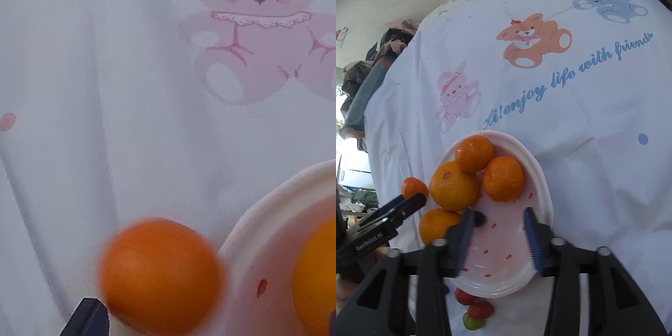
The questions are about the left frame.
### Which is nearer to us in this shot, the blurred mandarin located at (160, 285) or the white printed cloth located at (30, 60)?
From the camera's viewpoint, the closer of the blurred mandarin located at (160, 285) and the white printed cloth located at (30, 60) is the blurred mandarin.

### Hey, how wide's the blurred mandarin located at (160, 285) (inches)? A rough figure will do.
A grasp on the blurred mandarin located at (160, 285) requires a jaw opening of about 2 in.

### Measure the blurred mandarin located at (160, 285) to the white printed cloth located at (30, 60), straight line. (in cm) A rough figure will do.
The vector from the blurred mandarin located at (160, 285) to the white printed cloth located at (30, 60) has a length of 14 cm.

